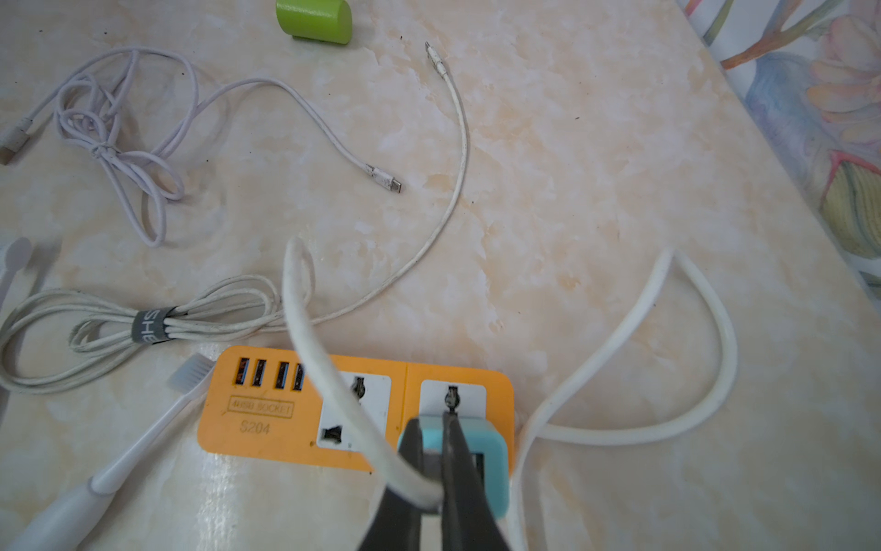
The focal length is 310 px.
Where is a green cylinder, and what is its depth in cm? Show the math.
Position in the image: (319, 19)
Edges: (278, 22), (351, 22)
Span in pixels = 351 - 278 = 73 px
True span ≈ 6.2 cm
Distance from the camera = focal length · true span / span in pixels = 310 · 6.2 / 73 = 26.3 cm
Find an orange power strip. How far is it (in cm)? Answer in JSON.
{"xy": [267, 418], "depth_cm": 15.2}
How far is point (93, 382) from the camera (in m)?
0.191
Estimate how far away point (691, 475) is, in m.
0.170
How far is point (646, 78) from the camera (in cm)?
26.2
